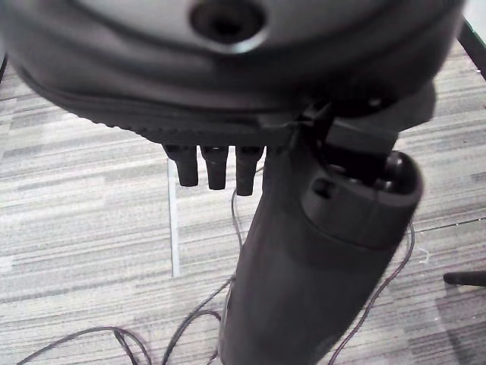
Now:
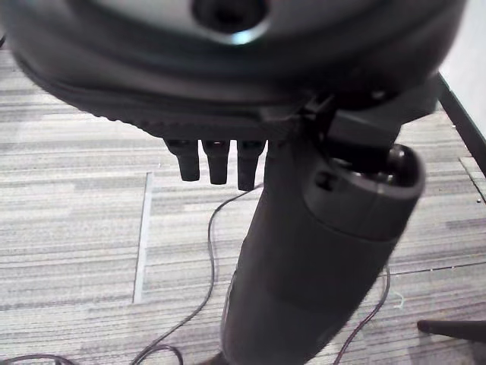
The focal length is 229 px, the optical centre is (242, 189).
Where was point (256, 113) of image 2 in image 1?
on the gripper
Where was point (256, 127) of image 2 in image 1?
on the gripper
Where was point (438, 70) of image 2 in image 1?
moved
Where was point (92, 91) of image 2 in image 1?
on the gripper
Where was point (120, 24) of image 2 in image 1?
on the gripper
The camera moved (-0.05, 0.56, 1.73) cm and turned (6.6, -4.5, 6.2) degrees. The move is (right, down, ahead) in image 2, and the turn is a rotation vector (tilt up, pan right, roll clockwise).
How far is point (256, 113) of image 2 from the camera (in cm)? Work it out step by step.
Same point in image 1: it moves with the camera, so can't triangulate
Depth by eye ≈ 5.8 cm
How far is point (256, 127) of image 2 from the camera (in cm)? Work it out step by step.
Same point in image 1: it moves with the camera, so can't triangulate
Depth by eye ≈ 6.7 cm
